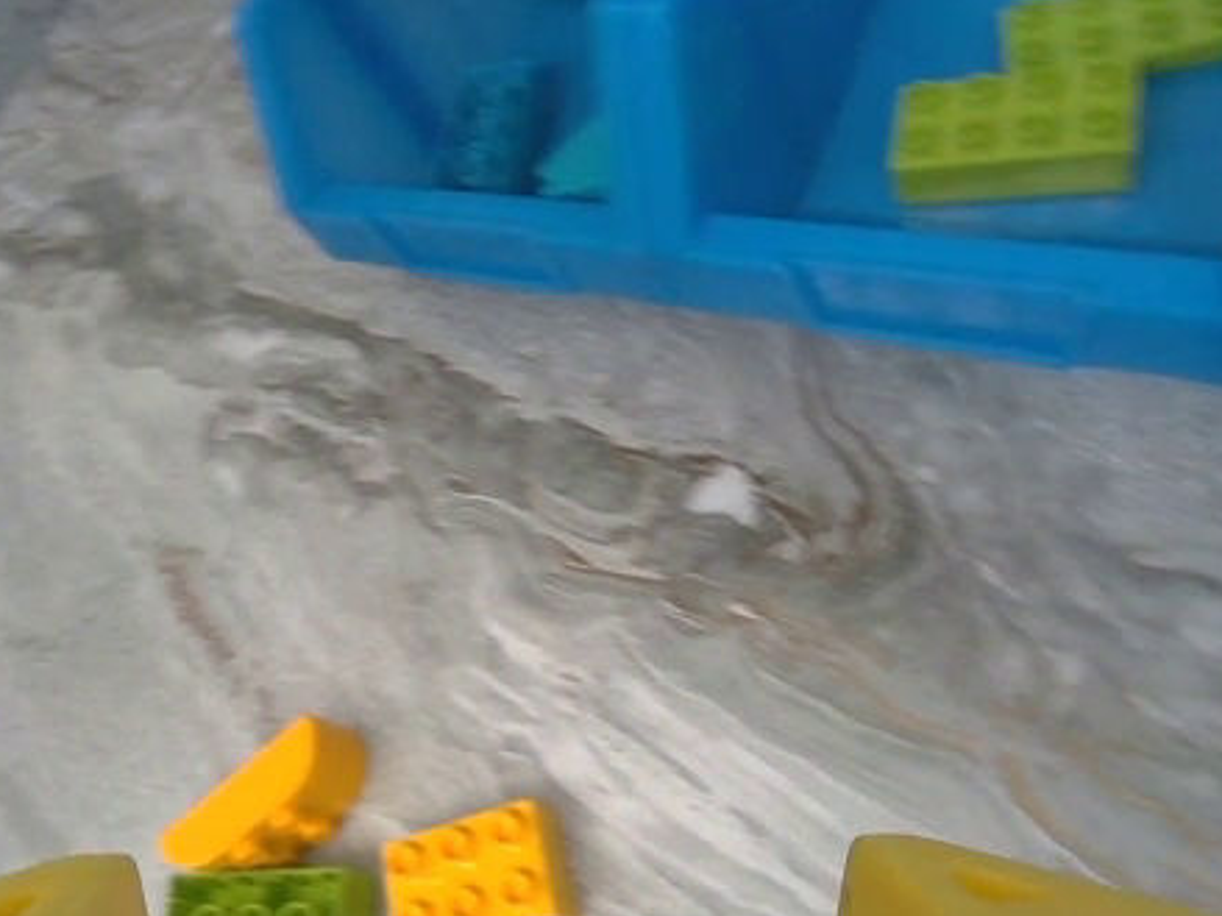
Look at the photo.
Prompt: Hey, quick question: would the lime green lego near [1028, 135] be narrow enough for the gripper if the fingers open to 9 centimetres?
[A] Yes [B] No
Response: A

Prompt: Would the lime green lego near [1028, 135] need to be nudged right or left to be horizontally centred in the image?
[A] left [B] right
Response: A

